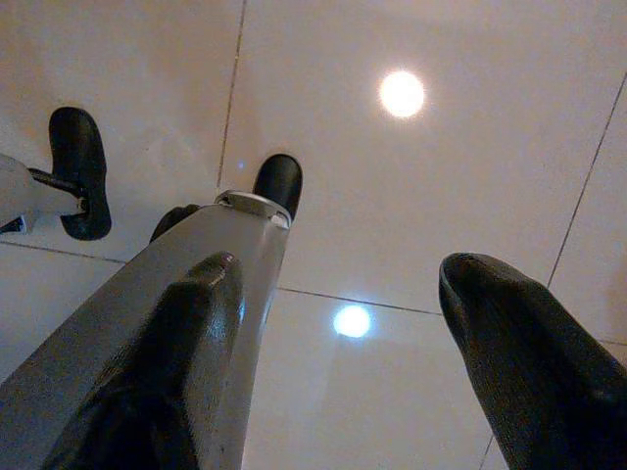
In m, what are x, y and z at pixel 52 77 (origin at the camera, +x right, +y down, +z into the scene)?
(-0.366, -0.214, 0.553)

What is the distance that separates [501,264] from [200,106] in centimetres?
55.1

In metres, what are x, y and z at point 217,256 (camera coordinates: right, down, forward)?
(-0.025, 0.007, 0.105)

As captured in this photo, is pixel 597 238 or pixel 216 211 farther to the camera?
pixel 597 238

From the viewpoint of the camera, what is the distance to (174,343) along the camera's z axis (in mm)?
67

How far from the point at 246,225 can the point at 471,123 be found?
456 mm

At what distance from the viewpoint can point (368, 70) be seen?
0.56 meters

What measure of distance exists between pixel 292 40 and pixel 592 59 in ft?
1.40

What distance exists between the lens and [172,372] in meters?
0.06

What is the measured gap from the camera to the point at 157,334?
0.226 feet

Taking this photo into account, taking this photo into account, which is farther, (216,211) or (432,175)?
(432,175)

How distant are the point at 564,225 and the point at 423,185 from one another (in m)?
0.24

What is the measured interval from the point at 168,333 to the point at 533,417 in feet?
0.21

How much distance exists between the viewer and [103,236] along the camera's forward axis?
2.053 ft

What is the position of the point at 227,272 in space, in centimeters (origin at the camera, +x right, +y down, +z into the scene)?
(-2.1, 1.0, 9.6)

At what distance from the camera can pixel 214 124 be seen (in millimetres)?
574

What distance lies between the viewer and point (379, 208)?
24.51 inches

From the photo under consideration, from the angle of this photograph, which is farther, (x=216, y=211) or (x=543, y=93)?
(x=543, y=93)

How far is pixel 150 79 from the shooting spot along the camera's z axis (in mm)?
552

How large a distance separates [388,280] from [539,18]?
435mm

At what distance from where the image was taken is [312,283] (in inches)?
26.02
